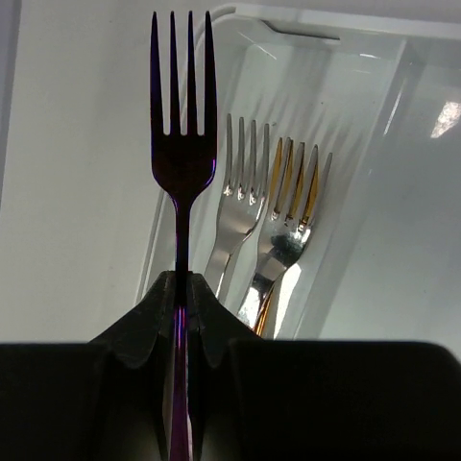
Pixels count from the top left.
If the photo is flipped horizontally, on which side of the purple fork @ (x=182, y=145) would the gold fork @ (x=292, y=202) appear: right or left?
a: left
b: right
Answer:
a
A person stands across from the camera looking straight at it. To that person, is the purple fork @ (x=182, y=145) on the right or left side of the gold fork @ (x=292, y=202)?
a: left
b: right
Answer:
b
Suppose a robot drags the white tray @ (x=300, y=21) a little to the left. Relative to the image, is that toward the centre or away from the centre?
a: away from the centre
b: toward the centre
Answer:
b
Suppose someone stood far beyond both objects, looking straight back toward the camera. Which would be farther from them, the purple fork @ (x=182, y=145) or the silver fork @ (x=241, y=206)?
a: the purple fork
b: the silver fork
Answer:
a
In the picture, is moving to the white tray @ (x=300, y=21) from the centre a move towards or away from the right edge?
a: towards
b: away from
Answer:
a
